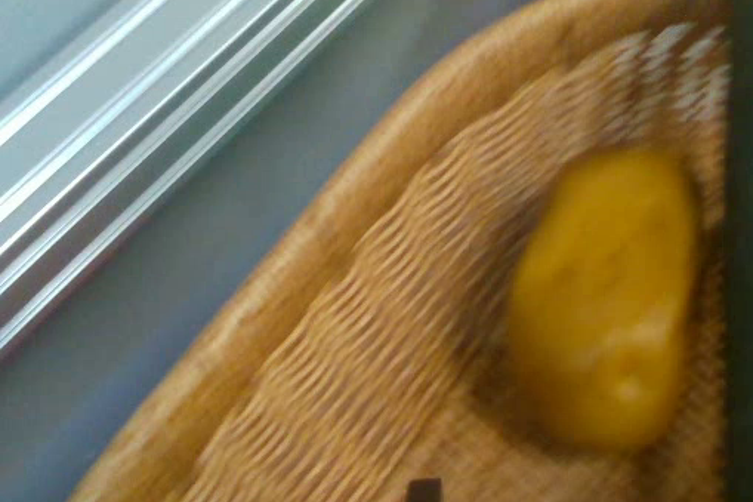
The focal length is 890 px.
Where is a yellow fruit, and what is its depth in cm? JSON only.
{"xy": [608, 317], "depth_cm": 23.9}
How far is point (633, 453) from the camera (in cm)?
27.6
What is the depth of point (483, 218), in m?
0.29
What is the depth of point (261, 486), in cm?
24.7
